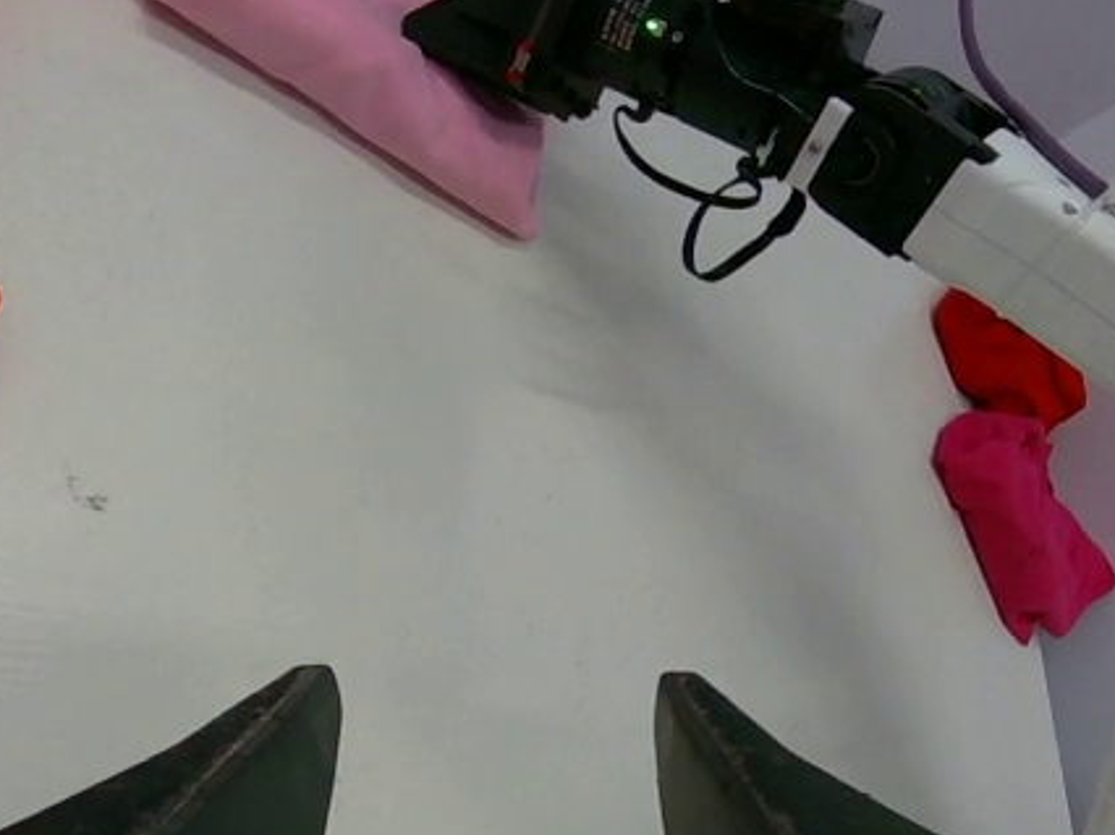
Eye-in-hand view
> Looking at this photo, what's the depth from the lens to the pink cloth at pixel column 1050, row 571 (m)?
That's 0.841 metres.
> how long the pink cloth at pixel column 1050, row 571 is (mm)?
Approximately 203 millimetres.
